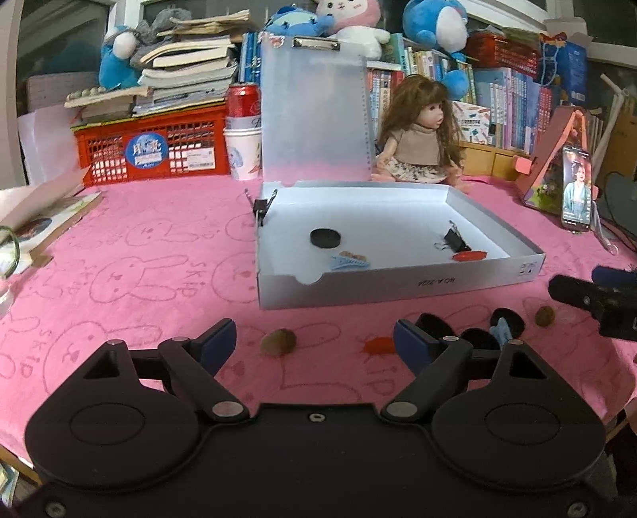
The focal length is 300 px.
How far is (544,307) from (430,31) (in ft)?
2.17

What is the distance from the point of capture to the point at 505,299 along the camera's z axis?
0.25 m

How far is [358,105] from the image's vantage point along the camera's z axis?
560 millimetres

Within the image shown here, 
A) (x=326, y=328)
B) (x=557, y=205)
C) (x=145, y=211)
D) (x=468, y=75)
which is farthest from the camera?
(x=468, y=75)

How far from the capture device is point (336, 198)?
1.415ft

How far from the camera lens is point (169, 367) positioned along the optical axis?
0.07 metres

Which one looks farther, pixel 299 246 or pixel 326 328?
pixel 299 246

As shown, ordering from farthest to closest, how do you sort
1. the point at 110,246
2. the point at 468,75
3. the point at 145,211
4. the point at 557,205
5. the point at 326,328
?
the point at 468,75
the point at 557,205
the point at 145,211
the point at 110,246
the point at 326,328

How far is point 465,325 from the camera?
221 millimetres

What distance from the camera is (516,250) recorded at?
1.009 feet

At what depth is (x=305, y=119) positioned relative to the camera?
1.769ft

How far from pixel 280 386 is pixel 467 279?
190 millimetres

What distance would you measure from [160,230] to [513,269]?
1.369ft

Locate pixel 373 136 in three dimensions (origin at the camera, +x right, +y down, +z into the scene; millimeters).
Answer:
(118, -237, 578)

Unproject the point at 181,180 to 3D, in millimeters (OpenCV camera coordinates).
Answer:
(-276, -144, 553)

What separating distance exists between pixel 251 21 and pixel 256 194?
36.8 cm

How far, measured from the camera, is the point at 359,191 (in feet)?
1.43

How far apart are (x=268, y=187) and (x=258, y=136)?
16.6 centimetres

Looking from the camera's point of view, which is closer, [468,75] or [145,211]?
[145,211]

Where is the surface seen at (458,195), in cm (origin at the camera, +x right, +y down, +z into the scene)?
(22.7, -8.9, 43.1)

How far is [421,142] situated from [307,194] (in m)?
0.29

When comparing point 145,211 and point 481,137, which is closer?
point 145,211

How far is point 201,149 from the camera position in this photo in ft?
1.83
